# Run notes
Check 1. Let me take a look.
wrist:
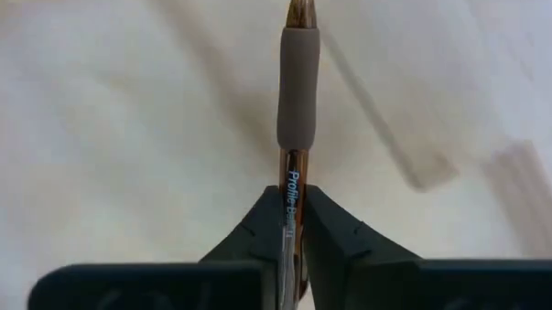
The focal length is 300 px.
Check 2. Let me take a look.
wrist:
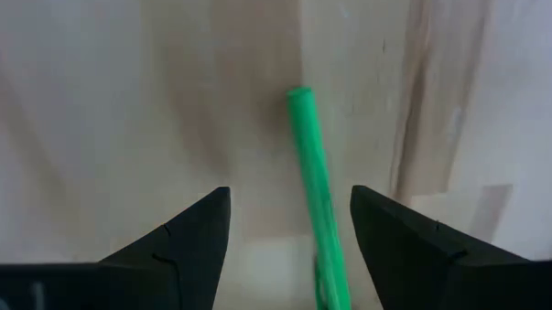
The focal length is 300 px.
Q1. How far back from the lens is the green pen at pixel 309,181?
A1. Maybe 0.112 m.

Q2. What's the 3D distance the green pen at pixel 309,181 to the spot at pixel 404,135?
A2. Close to 0.040 m.

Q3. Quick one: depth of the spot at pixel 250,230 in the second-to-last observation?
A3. Maybe 0.071 m.

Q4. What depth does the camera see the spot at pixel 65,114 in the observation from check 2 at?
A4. Roughly 0.100 m from the viewpoint.

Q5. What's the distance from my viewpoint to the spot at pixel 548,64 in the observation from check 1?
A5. The camera is 0.102 m from the spot at pixel 548,64 in the observation from check 1.

